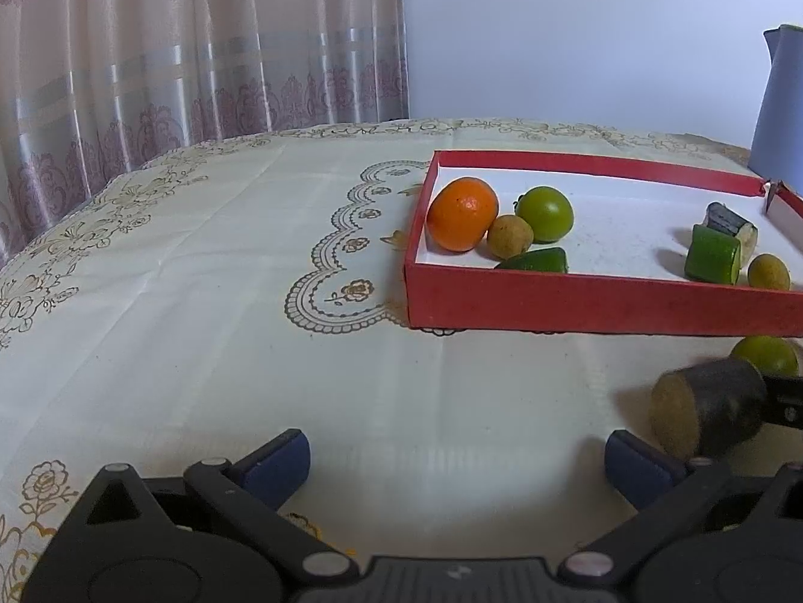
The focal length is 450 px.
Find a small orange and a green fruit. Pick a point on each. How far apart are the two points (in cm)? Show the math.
Small orange: pixel (462, 211), depth ≈ 24.5 cm
Green fruit: pixel (543, 206), depth ≈ 26.3 cm
Offset across the image ≈ 5.0 cm
Depth offset = 26.3 - 24.5 = 1.8 cm
Distance = √(offset across the image² + depth offset²) = √(5.0² + 1.8²) = 5.3 cm
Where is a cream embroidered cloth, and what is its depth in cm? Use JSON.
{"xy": [221, 301], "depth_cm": 23.3}
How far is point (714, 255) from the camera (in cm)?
23.3
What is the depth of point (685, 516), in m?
0.069
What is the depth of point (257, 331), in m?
0.212
